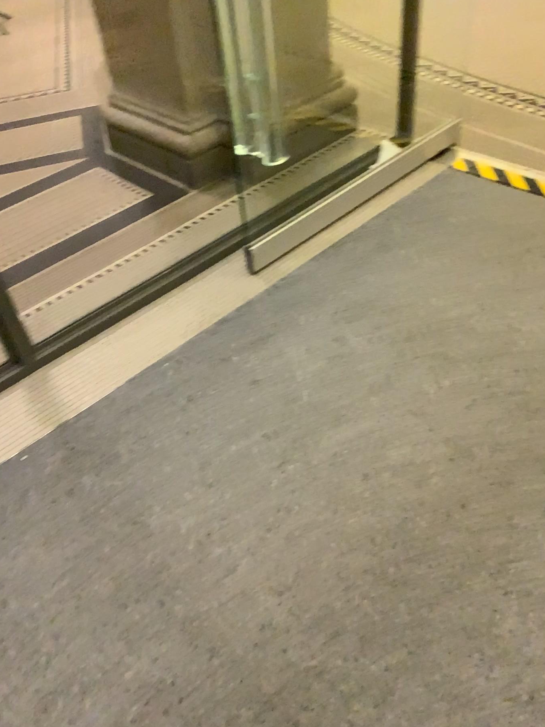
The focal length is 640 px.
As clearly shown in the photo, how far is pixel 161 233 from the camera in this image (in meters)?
2.66

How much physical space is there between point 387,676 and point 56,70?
14.4 feet

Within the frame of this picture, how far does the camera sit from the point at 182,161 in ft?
9.19

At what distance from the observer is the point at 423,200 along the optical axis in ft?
8.64

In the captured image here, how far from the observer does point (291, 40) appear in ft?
14.1

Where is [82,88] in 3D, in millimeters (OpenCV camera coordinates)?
(-1201, -1745, 4033)

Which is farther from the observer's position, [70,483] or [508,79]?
[508,79]

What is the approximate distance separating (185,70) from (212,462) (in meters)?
1.82

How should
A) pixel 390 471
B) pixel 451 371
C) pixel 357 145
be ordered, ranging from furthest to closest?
pixel 357 145 → pixel 451 371 → pixel 390 471

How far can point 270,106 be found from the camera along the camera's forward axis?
2.90 meters

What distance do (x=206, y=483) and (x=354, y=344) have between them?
664 millimetres

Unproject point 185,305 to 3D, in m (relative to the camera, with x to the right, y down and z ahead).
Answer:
(-0.31, -0.20, 2.24)

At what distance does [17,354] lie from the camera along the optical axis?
6.78 ft

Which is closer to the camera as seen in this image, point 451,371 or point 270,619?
point 270,619

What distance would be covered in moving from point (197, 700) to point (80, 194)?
229 centimetres

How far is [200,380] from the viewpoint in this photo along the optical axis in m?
1.95

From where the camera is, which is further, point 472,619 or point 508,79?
point 508,79

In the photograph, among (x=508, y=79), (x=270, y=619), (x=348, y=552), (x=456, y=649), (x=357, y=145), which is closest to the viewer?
(x=456, y=649)

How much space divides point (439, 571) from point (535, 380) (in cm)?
68

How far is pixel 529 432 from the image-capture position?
1686 millimetres

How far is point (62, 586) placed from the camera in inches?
58.7

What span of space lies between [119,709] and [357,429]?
2.88 ft

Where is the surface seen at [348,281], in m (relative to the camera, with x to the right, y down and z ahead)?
(0.27, -0.29, 2.26)
